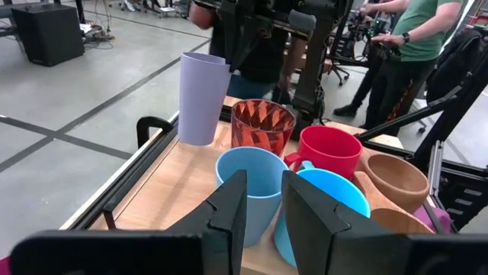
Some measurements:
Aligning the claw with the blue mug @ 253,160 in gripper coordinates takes 0.1 centimeters left and 6.8 centimeters down.
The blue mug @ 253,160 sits 29.5 centimeters from the camera.
